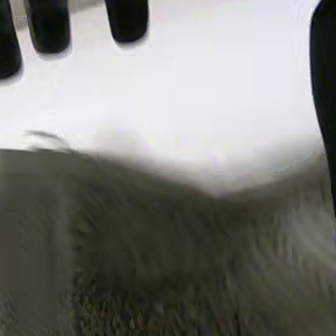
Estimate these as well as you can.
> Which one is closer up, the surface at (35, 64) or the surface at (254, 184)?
The surface at (254, 184) is closer.
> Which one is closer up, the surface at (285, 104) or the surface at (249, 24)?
The surface at (285, 104) is closer.
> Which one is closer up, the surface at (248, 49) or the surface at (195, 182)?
The surface at (195, 182) is closer.
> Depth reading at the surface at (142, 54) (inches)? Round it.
Estimated at 15in.
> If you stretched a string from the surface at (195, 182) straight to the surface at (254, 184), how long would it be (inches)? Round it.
I'd say 1in.
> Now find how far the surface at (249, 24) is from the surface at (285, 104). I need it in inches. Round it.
About 6in.
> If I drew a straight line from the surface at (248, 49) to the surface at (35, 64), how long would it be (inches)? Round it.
Best guess: 8in.
